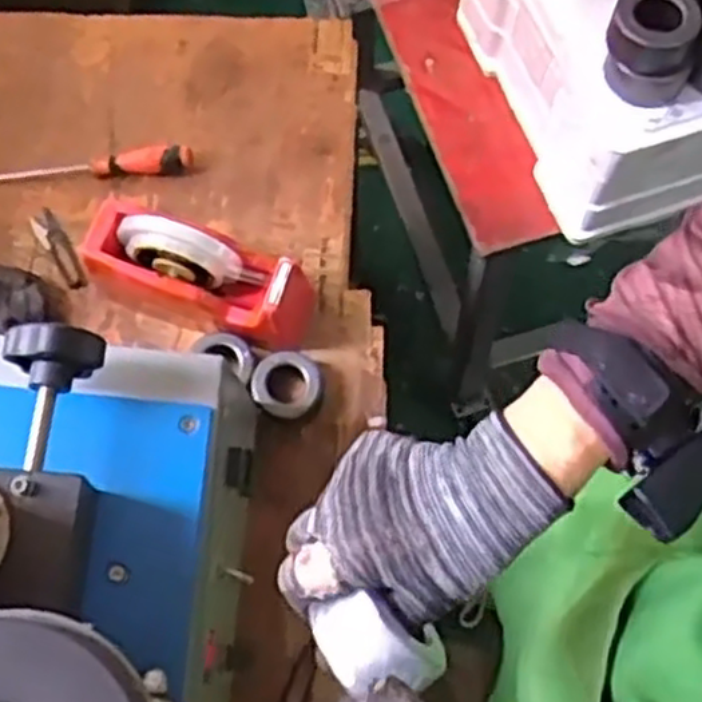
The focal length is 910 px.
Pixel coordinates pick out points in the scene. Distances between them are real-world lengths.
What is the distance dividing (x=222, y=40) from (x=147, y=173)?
0.18m

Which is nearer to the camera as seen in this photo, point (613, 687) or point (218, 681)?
point (613, 687)

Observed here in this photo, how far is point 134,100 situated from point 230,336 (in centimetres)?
30.8

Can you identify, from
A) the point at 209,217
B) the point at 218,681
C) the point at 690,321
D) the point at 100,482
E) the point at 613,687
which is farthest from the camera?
the point at 209,217

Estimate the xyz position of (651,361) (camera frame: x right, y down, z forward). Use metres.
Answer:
(0.140, 0.003, 0.439)

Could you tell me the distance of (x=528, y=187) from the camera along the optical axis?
865mm

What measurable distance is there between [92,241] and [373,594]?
47.8 centimetres

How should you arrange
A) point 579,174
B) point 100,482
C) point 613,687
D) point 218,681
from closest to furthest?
point 613,687
point 100,482
point 218,681
point 579,174

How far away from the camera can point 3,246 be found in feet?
2.93

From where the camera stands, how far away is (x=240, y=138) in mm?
942

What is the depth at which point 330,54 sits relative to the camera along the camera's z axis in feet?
3.11

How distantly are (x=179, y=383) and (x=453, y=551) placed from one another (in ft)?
0.95

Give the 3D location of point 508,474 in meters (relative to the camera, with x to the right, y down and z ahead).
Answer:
(0.073, 0.055, 0.443)

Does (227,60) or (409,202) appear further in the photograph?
(409,202)

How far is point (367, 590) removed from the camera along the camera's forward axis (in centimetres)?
45.1

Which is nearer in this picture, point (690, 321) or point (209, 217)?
point (690, 321)

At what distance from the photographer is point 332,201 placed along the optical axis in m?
0.91

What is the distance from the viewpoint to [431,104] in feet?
2.91

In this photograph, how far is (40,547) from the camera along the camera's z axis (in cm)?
55.4

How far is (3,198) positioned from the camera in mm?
906

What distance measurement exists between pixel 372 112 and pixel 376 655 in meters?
1.14

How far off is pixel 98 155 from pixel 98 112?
52 mm

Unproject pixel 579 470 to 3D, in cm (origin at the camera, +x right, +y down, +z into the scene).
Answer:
(10.6, 5.3, 44.5)
